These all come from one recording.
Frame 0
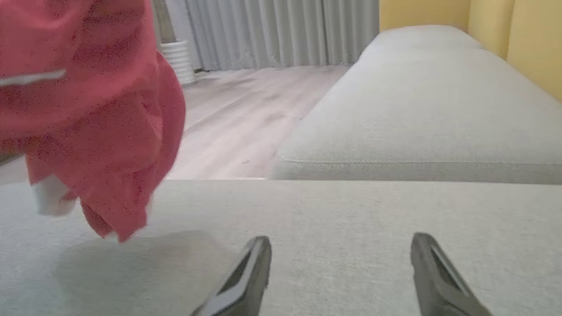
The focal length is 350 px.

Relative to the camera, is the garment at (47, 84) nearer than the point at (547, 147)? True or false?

true

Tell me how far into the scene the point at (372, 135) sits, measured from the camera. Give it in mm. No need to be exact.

575mm

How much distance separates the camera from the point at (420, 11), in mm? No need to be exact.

2484mm

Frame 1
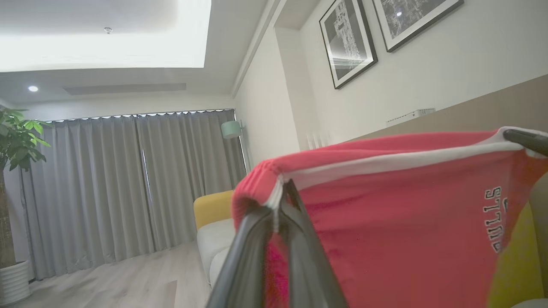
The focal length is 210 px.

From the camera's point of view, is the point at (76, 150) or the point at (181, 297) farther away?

the point at (76, 150)

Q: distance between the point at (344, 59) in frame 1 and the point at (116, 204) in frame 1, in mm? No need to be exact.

3389mm

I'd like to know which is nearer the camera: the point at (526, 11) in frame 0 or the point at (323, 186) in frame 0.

the point at (323, 186) in frame 0

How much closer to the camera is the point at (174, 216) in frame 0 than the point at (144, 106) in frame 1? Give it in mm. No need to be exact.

2868mm

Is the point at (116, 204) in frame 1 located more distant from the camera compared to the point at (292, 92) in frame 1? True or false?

true

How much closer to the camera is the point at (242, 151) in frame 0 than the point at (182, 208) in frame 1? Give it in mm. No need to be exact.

1580mm

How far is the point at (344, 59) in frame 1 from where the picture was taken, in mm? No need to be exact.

1532mm

